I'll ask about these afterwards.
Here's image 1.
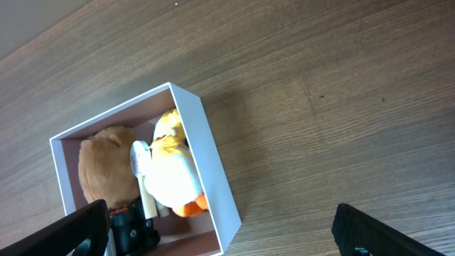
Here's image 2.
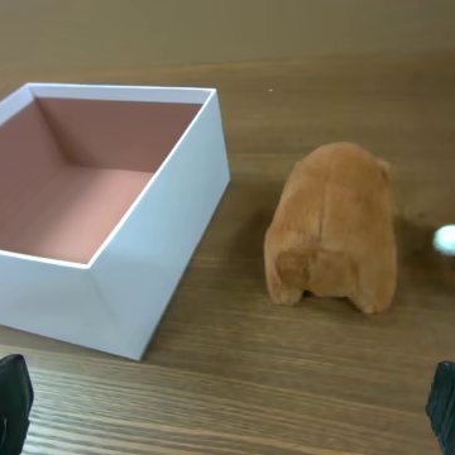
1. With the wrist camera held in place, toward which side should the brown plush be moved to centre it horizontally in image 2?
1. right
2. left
2.
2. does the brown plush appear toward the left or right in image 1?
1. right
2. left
2.
